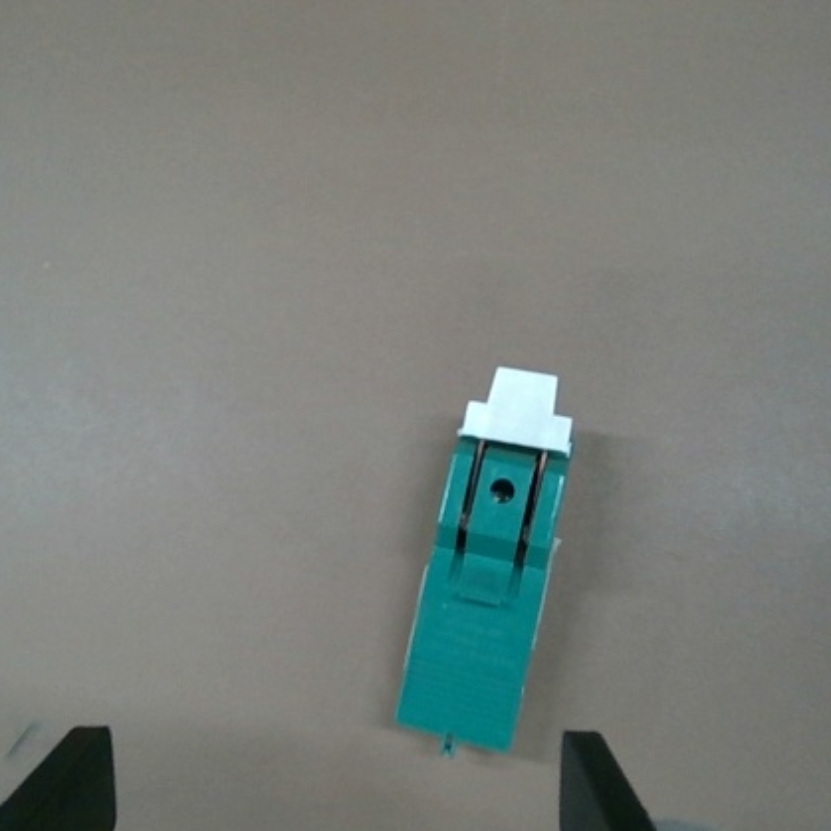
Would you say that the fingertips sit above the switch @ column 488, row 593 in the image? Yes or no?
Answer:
no
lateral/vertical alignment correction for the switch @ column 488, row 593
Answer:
right 4.8 cm; up 1.2 cm
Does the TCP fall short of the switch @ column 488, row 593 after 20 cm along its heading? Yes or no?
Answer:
no
